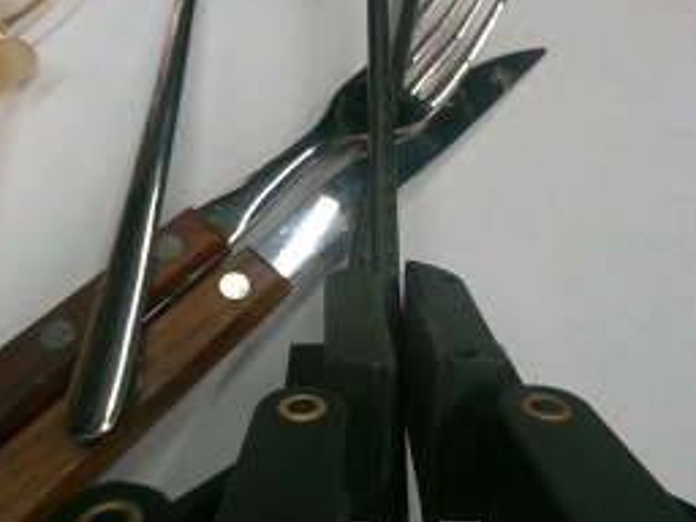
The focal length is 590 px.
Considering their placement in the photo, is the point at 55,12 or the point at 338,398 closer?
the point at 338,398

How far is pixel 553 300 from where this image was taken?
137 millimetres

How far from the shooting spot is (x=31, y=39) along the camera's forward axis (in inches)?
6.03

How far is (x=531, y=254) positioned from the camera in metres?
0.142

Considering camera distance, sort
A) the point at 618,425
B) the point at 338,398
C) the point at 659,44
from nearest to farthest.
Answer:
the point at 338,398
the point at 618,425
the point at 659,44

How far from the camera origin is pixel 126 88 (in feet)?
0.492

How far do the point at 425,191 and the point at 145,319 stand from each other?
7.3 cm

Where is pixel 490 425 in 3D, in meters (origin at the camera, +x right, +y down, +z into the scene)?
(0.017, 0.020, 0.072)

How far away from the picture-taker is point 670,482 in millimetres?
121

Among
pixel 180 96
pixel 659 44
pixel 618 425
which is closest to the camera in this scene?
pixel 618 425

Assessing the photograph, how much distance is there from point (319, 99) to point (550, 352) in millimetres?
85

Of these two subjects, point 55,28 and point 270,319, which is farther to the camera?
point 55,28

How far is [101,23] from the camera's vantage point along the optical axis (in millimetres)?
159

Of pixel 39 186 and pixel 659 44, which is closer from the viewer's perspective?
pixel 39 186

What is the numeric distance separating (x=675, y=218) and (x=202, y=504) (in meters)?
0.139

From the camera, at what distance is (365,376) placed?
0.250ft

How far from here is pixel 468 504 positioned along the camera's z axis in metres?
0.076

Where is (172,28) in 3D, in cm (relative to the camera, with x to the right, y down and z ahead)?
(-4.7, -6.2, 15.6)

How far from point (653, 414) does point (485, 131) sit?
0.261 feet

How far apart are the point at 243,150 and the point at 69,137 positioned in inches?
1.65

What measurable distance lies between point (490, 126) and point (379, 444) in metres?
0.106

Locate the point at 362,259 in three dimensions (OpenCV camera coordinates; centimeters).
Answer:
(0.3, 0.0, 12.9)

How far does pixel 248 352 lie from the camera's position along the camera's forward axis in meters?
0.122
